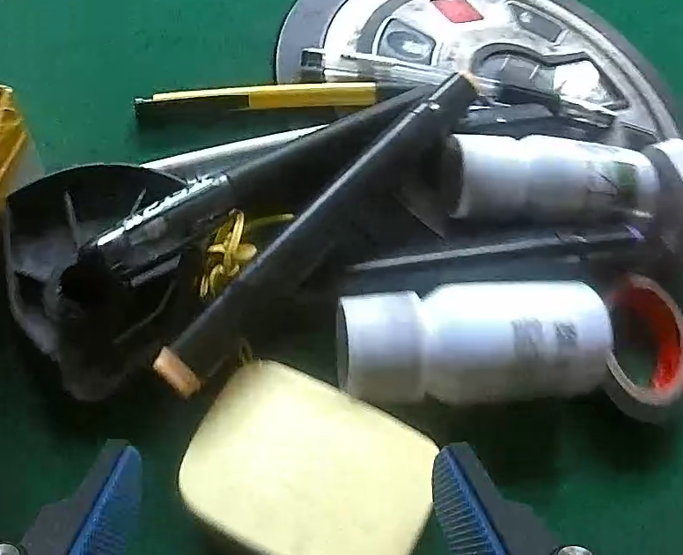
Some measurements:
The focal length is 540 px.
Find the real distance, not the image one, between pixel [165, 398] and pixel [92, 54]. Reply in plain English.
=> 157mm or so.
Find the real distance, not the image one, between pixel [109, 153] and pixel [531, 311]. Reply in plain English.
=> 156mm or so.
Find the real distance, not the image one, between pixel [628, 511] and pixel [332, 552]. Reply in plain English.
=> 120mm or so.
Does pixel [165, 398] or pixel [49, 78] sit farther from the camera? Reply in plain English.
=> Pixel [49, 78] is farther.
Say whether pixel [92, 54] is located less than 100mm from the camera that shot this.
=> No
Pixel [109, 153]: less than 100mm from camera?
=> No
